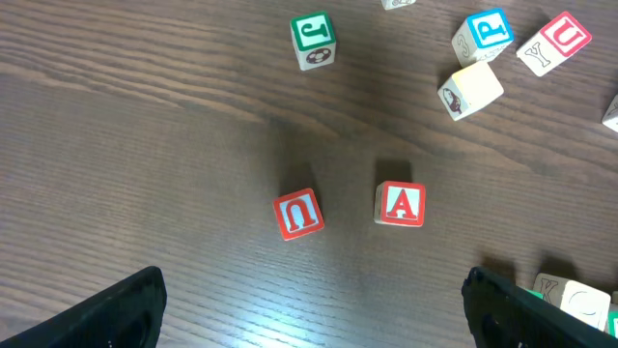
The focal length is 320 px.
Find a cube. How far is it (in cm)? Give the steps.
Position in the image: (314, 40)
Edge pixels: (294, 45), (334, 35)
Apparent size = √((334 − 294)² + (45 − 35)²) = 41 px
Real size ≈ 3.2 cm
Distance from the camera = focal length × real size / apparent size = 320 × 3.2 / 41 = 25.0 cm
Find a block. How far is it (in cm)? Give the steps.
Position in the image: (563, 37)
Edge pixels: (541, 29), (565, 59)
Apparent size = √((565 − 541)² + (59 − 29)²) = 38 px
Real size ≈ 3.0 cm
Distance from the camera = focal length × real size / apparent size = 320 × 3.0 / 38 = 25.3 cm
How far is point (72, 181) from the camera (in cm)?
26.1
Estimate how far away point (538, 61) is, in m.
0.258
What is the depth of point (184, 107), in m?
0.269
